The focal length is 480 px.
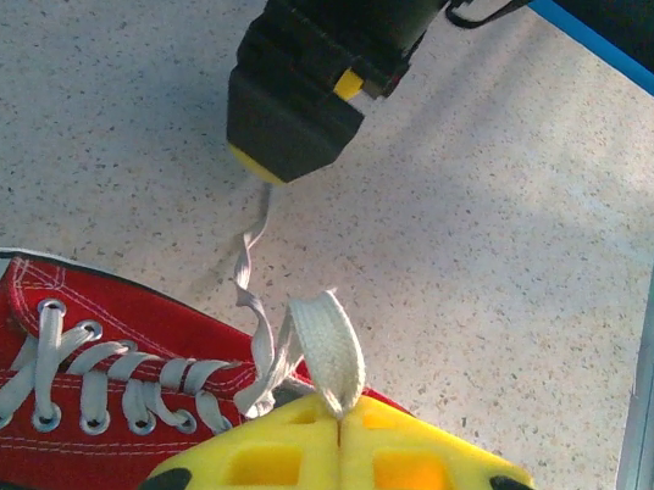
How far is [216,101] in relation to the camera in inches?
12.38

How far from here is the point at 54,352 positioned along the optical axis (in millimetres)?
168

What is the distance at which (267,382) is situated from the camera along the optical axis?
0.144 m

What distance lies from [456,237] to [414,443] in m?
0.266

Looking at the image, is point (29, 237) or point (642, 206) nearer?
point (29, 237)

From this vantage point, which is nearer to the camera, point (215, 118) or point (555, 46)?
point (215, 118)

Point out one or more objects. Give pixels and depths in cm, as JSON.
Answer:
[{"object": "sneaker", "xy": [101, 312], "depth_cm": 19.2}]

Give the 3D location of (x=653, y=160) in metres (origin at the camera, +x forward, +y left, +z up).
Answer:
(0.462, -0.323, 0.084)

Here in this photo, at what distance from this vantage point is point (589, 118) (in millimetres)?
462

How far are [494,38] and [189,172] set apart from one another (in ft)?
1.182

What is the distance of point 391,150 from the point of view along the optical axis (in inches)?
13.60

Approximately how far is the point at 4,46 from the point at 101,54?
52 millimetres

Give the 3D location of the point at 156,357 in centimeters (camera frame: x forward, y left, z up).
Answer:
(17.5, 6.3, -4.2)

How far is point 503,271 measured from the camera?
12.69 inches

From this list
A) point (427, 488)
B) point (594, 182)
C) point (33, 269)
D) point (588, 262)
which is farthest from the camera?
point (594, 182)

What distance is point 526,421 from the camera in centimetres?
26.9

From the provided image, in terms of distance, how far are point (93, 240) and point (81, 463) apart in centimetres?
11.7

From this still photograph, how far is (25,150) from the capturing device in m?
0.254
